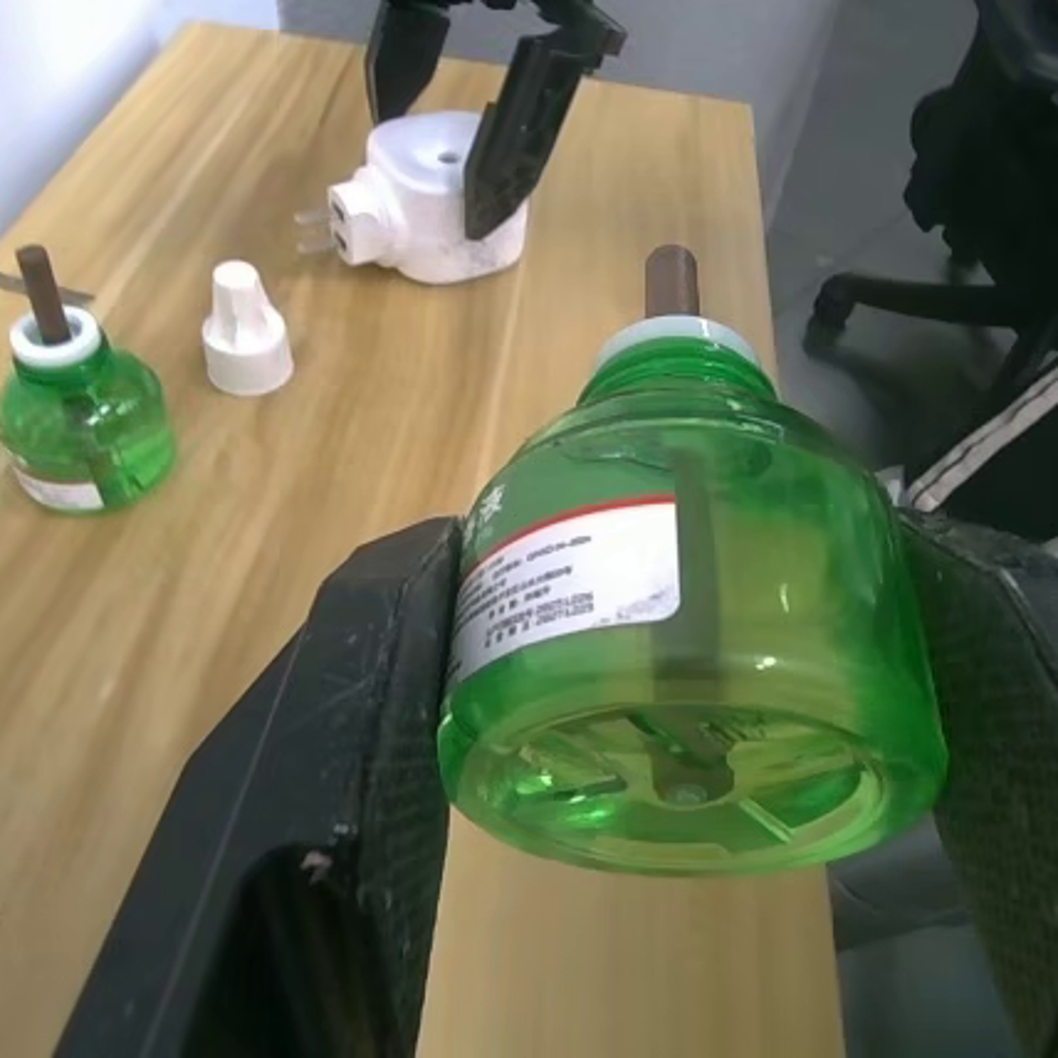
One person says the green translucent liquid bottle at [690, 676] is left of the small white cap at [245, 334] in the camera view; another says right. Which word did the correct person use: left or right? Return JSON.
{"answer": "right"}
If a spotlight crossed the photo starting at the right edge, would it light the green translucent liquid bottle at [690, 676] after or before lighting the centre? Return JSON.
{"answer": "before"}
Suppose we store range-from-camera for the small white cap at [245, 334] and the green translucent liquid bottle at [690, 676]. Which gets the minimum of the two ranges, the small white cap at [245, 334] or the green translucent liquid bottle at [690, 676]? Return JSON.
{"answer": "the green translucent liquid bottle"}
